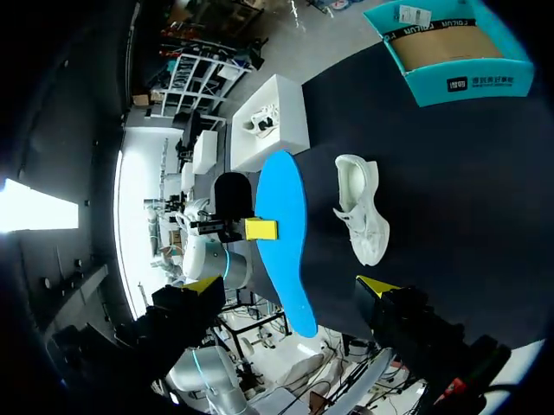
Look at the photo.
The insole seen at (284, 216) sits 0.20 meters from the camera.
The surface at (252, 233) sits 0.21 meters from the camera.
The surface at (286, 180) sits 0.19 meters from the camera.
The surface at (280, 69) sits 1.97 meters from the camera.
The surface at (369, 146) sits 0.46 meters from the camera.
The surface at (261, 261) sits 0.90 meters from the camera.
